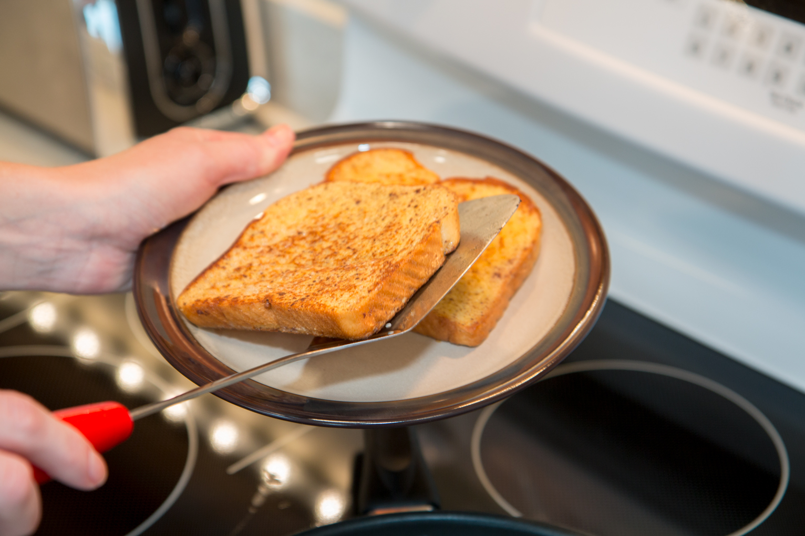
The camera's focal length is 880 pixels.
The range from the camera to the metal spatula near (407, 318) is 37 centimetres.
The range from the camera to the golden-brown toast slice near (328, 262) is 41 centimetres.
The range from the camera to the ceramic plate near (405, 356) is 38 centimetres.
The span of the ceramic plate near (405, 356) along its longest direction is 21 centimetres.
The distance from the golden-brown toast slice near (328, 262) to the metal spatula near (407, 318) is 6 centimetres.
